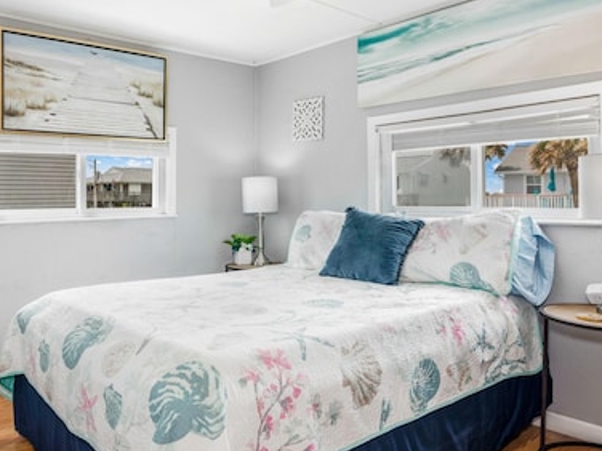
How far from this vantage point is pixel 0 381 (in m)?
2.43

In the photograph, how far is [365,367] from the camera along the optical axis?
1.88 meters

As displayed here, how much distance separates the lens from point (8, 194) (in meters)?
3.09

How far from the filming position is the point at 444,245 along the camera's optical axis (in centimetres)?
282

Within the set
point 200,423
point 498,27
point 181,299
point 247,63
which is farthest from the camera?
point 247,63

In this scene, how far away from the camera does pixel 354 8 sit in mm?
3159

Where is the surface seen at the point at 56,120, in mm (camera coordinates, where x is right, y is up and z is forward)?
(-1609, 691, 3177)

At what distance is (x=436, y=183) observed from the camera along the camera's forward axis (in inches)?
136

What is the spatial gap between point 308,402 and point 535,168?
2.06 m

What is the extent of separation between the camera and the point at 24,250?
3.11 metres

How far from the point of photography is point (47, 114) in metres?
3.13

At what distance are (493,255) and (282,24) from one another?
1.97 meters

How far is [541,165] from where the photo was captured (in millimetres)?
3000

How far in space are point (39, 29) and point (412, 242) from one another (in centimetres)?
268

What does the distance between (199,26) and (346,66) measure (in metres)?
1.09

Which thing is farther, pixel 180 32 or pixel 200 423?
pixel 180 32

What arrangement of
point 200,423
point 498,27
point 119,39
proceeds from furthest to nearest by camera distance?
point 119,39, point 498,27, point 200,423

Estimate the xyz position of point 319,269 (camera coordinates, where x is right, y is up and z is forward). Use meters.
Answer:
(0.10, -0.27, 3.29)

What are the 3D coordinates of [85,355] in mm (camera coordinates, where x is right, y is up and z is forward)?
(-791, -478, 1823)

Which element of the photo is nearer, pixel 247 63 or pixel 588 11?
pixel 588 11

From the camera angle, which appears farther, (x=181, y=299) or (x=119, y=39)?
(x=119, y=39)

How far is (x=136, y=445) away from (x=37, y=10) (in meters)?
2.67

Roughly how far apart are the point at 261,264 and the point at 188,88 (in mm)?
1495
